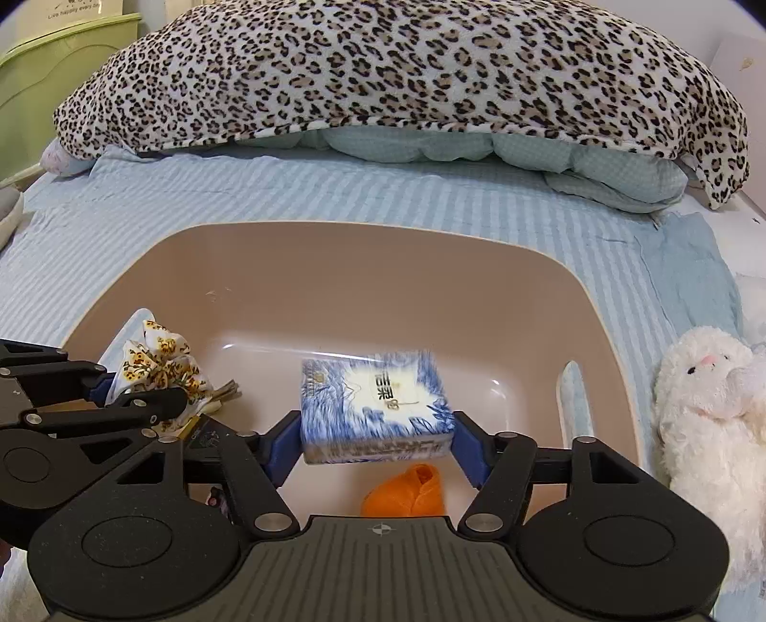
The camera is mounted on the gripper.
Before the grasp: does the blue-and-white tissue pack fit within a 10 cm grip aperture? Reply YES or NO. YES
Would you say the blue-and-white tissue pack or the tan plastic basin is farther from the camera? The tan plastic basin
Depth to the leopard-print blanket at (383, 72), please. 42.6 cm
